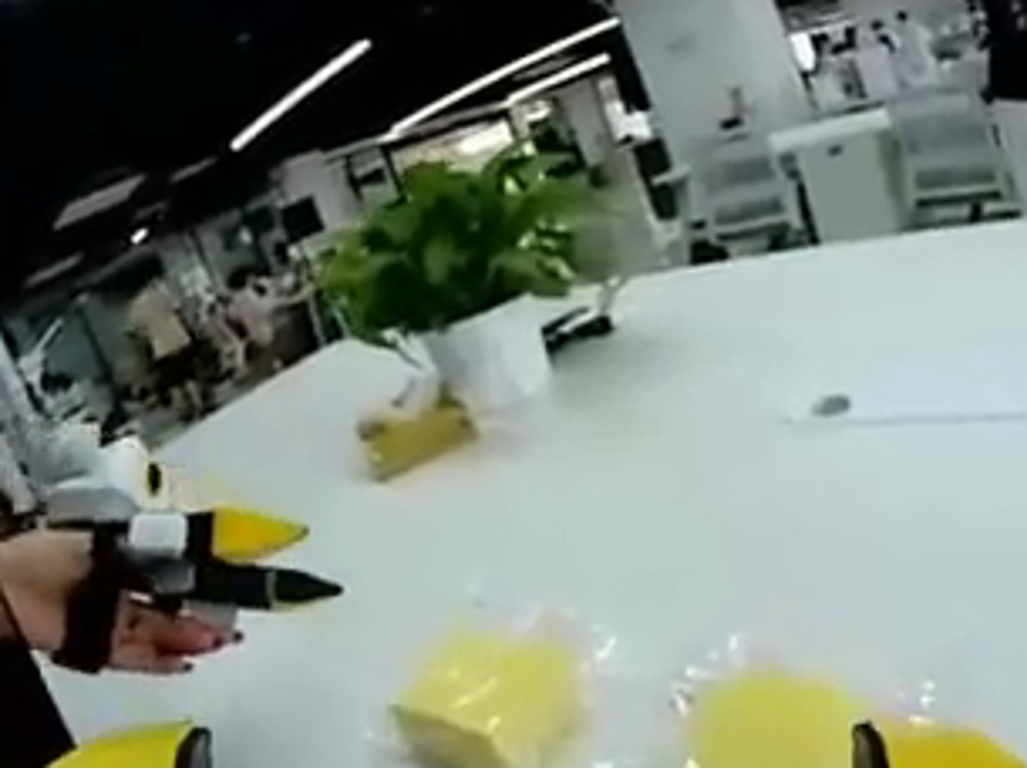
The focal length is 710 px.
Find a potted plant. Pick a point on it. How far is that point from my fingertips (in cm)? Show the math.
Where the fingertips would meet: at (589, 713), depth ~ 12.8 cm
Potted plant: at (432, 274), depth ~ 75.9 cm
Forward = object depth - fingertip depth = 75.9 - 12.8 = 63.1 cm
Right of the fingertips ~ -11.8 cm
Down from the fingertips ~ -21.8 cm
Distance = sqrt(forward**2 + right**2 + down**2) = sqrt(63.1**2 + (-11.8)**2 + (-21.8)**2) = 67.8 cm
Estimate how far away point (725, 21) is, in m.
4.818
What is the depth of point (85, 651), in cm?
34.9
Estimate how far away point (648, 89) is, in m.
5.255
